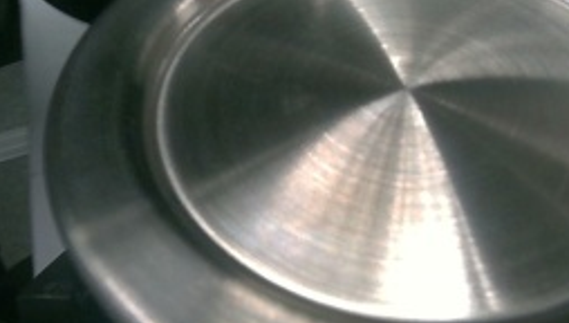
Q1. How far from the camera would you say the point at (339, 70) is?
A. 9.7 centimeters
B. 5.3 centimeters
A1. A

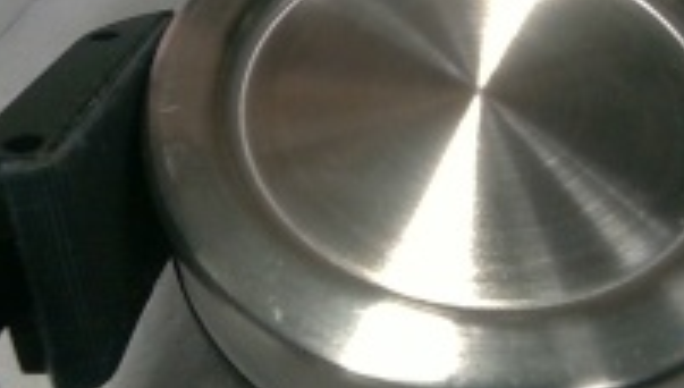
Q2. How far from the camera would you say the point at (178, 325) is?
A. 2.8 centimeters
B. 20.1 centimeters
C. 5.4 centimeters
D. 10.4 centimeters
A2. D

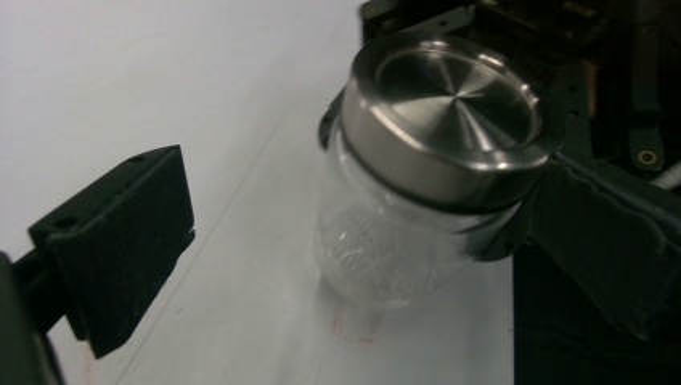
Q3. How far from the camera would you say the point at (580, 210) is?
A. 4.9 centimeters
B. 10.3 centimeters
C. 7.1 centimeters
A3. C

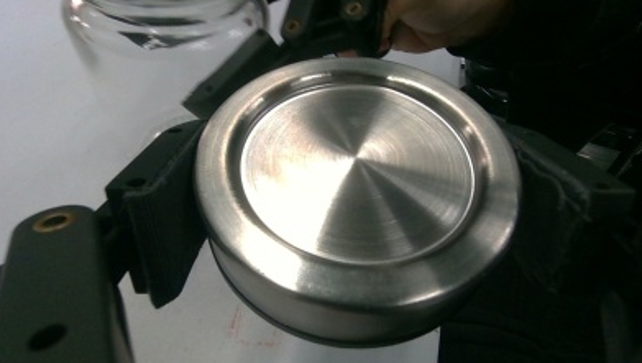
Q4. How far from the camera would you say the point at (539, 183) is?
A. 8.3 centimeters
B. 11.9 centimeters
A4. A

